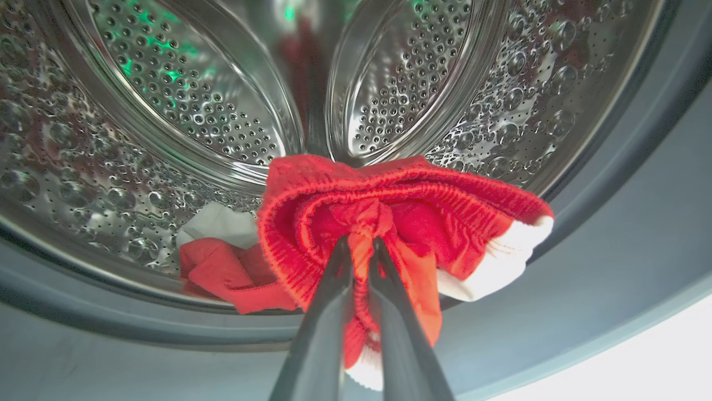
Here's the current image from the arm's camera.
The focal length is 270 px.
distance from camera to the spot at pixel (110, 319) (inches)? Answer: 5.8
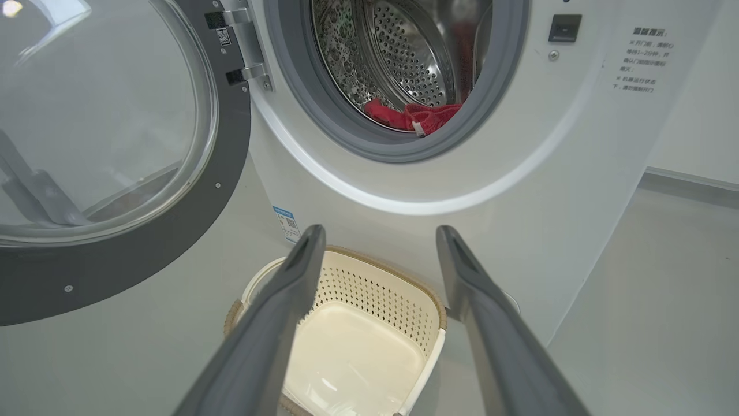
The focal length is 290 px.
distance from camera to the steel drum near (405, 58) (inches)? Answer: 25.9
